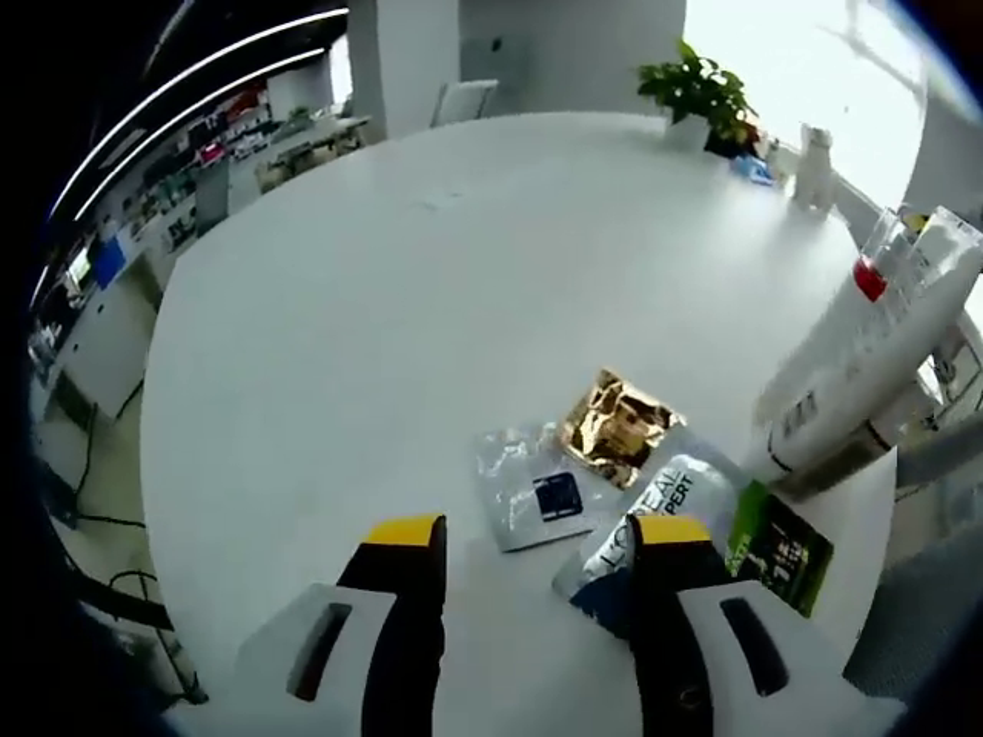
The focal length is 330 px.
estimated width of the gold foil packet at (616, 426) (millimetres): 49
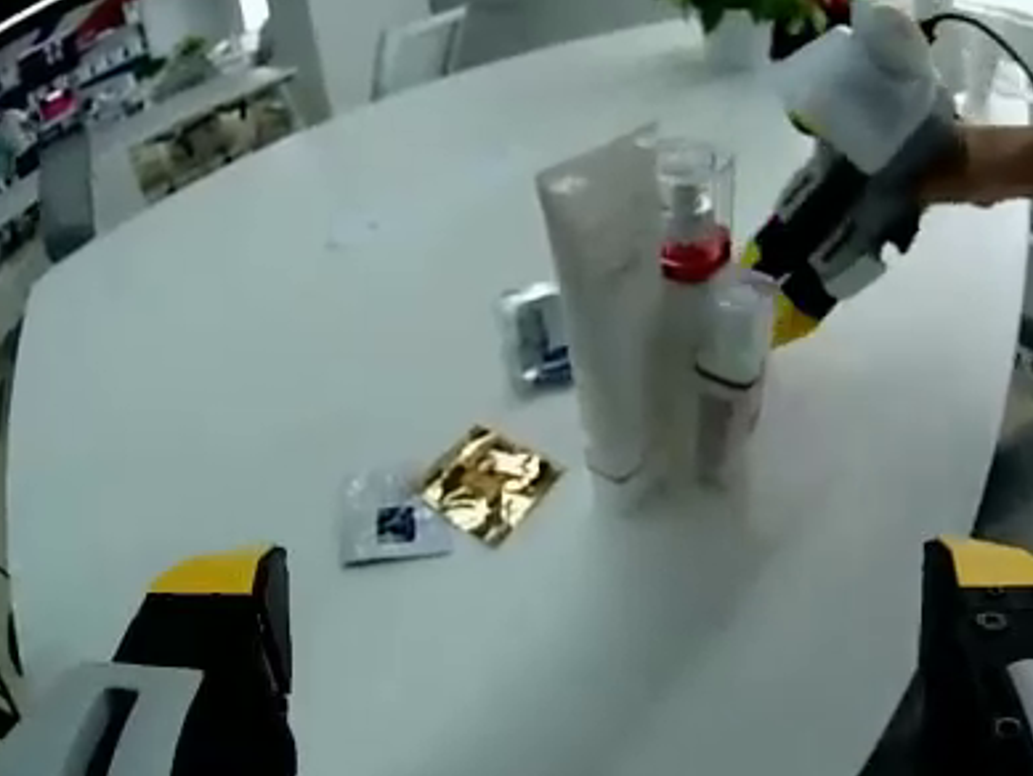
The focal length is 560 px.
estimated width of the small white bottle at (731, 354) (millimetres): 29
